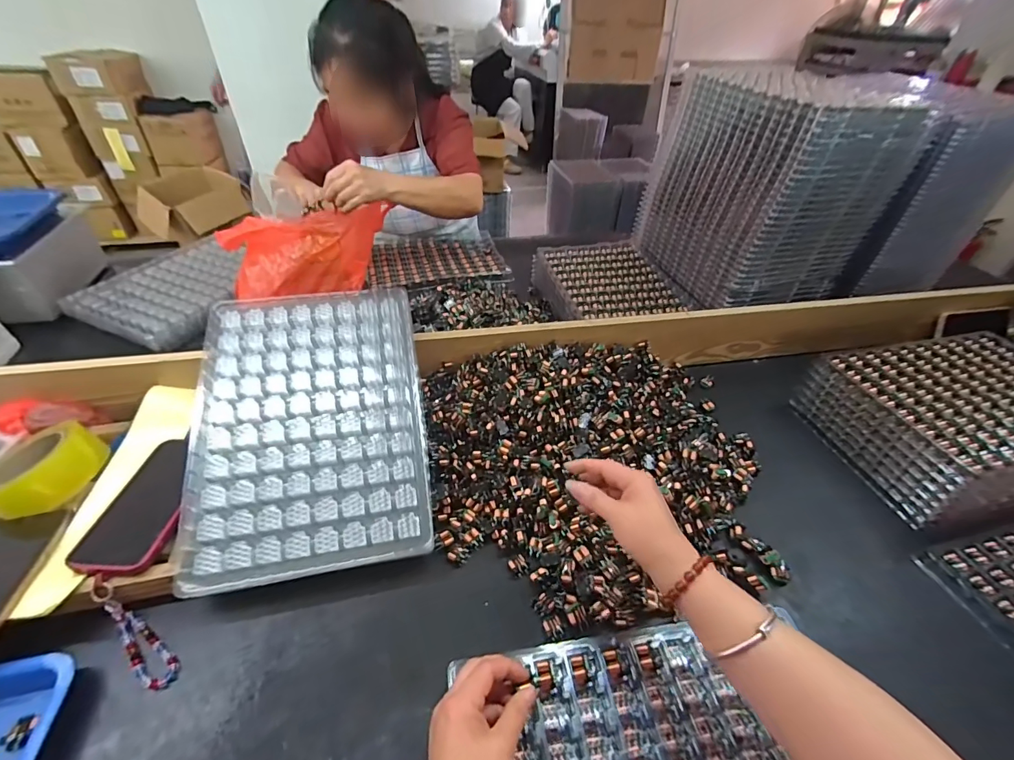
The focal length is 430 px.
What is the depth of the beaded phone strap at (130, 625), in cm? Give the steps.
Opposite edges: (91, 588), (176, 680)
Actual size ≈ 12.0 cm
Size in the image = √((176 - 91)² + (680 - 588)²) = 125 px
Distance = focal length × actual size / size in the image = 430 × 12.0 / 125 = 41.3 cm
